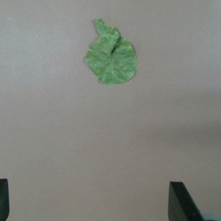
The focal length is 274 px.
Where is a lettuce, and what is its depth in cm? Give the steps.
Location: (111, 56)
Opposite edges: (89, 66), (125, 40)
Apparent size = sqrt((125 - 89)**2 + (66 - 40)**2) = 44 px
Actual size ~ 10.0 cm
Distance from the camera = focal length * actual size / apparent size = 274 * 10.0 / 44 = 62.3 cm
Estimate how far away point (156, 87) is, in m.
0.61
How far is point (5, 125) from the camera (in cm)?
63.5
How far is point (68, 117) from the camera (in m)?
0.63
